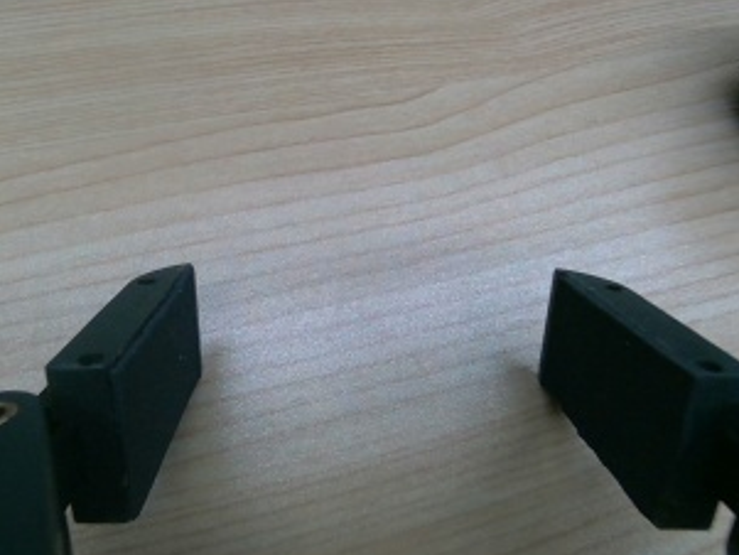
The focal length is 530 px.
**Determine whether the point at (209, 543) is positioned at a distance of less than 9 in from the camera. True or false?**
True.

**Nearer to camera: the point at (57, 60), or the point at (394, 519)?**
point at (394, 519)

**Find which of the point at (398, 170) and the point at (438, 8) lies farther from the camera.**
point at (438, 8)

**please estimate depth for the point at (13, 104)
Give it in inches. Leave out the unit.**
5.3

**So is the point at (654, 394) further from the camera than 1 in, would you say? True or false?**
True.

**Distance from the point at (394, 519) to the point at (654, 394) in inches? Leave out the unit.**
2.0

